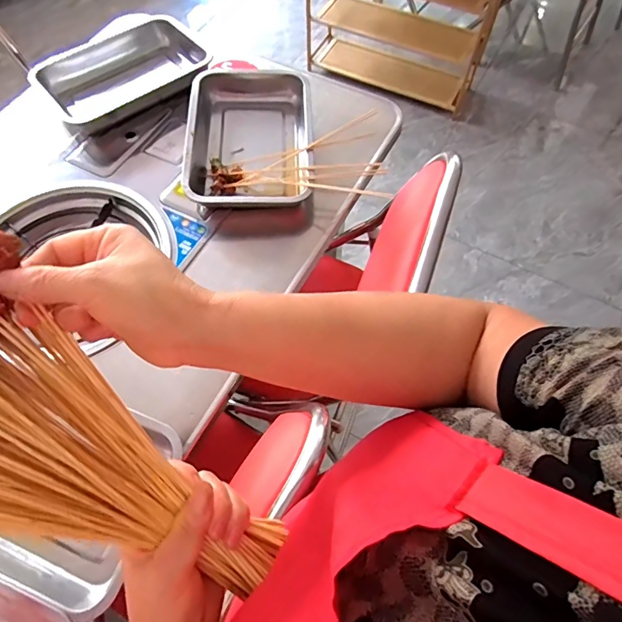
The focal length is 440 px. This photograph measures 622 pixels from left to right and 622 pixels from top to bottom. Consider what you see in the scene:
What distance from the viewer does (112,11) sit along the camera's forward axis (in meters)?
2.22

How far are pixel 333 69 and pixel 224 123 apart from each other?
1334 mm

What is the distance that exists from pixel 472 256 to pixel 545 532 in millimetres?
1500

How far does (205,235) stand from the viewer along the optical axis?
74.6cm

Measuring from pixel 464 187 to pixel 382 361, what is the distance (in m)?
1.58

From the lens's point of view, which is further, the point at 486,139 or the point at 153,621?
the point at 486,139

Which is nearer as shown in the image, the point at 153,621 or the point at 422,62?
the point at 153,621

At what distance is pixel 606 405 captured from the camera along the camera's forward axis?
0.705 feet

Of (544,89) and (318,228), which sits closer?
(318,228)

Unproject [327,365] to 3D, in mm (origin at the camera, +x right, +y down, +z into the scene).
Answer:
(10, 35, 285)

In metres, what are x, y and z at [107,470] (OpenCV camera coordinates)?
(-0.127, 0.100, 0.277)

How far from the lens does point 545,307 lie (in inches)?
58.21

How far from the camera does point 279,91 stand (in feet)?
2.81

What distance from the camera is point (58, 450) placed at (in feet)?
0.87

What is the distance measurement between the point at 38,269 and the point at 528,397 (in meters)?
0.29

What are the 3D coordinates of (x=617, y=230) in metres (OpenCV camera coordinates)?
(1.023, -0.270, 1.483)

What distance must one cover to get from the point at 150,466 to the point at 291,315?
137mm

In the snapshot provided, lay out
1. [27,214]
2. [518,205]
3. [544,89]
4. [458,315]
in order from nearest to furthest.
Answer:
[458,315], [27,214], [518,205], [544,89]

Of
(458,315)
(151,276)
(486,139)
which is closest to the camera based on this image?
(151,276)

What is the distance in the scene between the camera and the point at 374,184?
1692 mm

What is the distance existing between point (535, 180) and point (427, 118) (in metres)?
0.52

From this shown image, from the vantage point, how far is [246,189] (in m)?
0.79

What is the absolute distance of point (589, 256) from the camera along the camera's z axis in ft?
4.85
